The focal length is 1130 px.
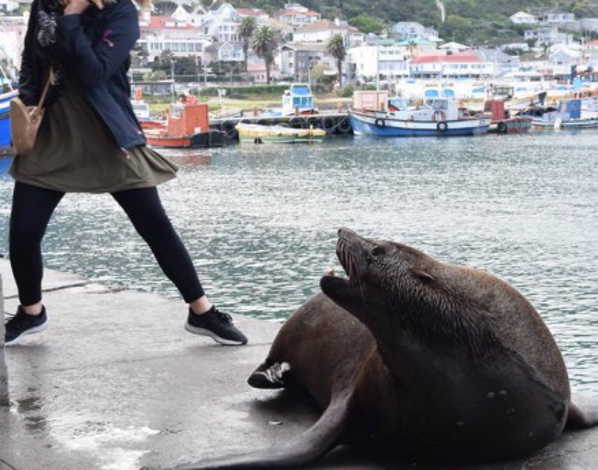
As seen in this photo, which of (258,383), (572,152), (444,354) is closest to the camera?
(444,354)

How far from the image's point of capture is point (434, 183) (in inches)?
1409

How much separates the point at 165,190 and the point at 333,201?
677 centimetres

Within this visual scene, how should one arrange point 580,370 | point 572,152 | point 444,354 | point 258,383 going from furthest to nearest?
point 572,152
point 580,370
point 258,383
point 444,354

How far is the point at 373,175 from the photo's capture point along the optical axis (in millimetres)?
40227

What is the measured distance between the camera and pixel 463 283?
3.60 metres

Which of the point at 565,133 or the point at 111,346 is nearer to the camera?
the point at 111,346

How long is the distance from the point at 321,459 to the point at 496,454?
536 millimetres

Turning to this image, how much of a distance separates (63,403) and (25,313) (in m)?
0.97

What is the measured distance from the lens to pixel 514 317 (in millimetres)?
3573

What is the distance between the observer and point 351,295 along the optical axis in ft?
11.7

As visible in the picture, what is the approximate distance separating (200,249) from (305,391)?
14.3m

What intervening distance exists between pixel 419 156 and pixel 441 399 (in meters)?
50.4

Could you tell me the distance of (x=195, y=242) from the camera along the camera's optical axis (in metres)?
19.6

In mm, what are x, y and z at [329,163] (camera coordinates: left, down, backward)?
(-1307, -3053, -48190)

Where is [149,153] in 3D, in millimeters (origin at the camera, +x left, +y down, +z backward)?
(635, -345, -4793)

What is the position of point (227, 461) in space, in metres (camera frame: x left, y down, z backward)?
(0.22, 0.68, -3.41)

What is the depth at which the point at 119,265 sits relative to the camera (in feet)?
53.0

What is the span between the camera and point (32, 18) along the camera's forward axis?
4608 mm

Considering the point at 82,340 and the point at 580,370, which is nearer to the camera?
the point at 82,340

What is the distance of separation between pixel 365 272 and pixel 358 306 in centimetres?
11

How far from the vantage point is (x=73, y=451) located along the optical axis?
11.8ft

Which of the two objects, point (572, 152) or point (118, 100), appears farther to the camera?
point (572, 152)
